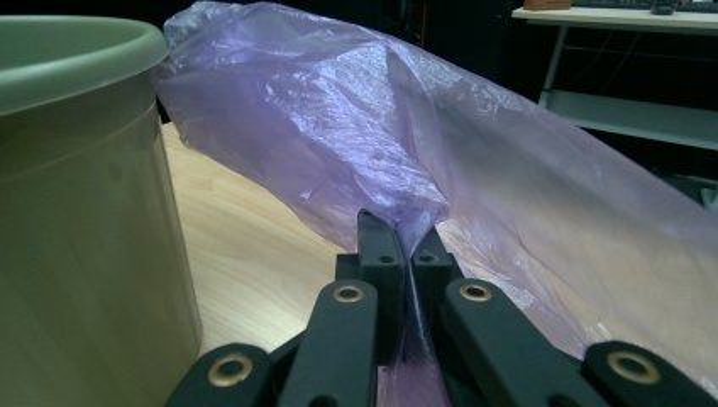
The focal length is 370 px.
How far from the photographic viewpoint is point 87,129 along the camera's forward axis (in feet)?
0.45

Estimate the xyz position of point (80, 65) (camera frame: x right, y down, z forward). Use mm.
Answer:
(-92, -46, 121)

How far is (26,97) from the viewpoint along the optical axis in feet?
0.35

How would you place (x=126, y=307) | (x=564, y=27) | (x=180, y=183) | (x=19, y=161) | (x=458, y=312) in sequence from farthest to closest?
(x=564, y=27)
(x=180, y=183)
(x=126, y=307)
(x=19, y=161)
(x=458, y=312)

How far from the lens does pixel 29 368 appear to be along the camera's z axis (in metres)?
0.15

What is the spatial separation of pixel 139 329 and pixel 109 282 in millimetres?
38

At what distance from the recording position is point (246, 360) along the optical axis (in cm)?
5.6

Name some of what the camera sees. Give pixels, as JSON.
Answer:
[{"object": "bag", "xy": [441, 144]}]

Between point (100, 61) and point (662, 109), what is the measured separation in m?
1.97

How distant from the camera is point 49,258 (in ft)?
0.46

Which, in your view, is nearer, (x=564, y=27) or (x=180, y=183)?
(x=180, y=183)

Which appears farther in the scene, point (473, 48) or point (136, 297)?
point (473, 48)

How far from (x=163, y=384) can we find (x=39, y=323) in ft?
0.31

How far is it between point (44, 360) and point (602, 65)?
2.04m

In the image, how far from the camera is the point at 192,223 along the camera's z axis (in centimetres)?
38.1

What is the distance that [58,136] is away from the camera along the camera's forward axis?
0.419ft

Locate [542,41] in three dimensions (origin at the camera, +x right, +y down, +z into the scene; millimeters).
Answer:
(795, -698, 1576)

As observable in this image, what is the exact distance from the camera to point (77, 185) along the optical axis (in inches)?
5.52
